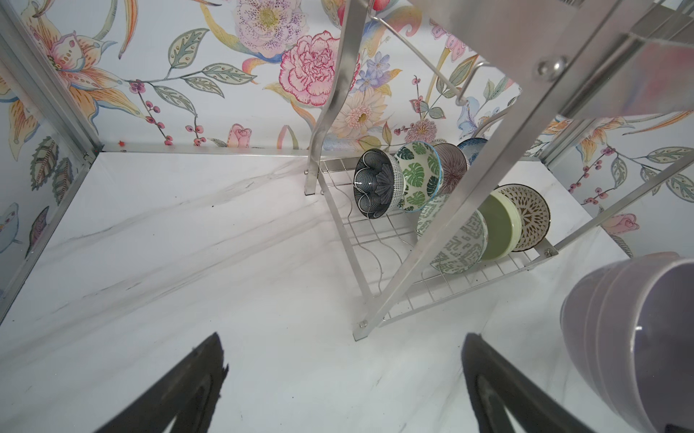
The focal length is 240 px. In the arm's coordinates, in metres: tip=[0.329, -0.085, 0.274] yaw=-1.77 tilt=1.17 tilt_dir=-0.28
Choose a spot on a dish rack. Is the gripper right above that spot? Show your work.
Dish rack: at (586, 55)
Where the gripper would land: (300, 405)
Gap right in the picture ≈ 0.072 m
Gap up in the picture ≈ 0.073 m
Picture right, in the arm's axes = (cos(yaw), sin(yaw)) = (cos(-1.77), sin(-1.77)) = (-0.198, -0.980)
Picture up, in the arm's axes = (-sin(yaw), cos(yaw)) = (0.980, -0.198)
Move = gap right * picture right + gap up * picture up = 0.072 * (-0.198, -0.980) + 0.073 * (0.980, -0.198) = (0.057, -0.085) m
Target = tip + move = (0.329, -0.085) + (0.057, -0.085) = (0.386, -0.170) m
Distance to move = sqrt(0.057^2 + (-0.085)^2) = 0.102 m
Lined up (within 0.02 m)? 0.102 >= 0.02, so no
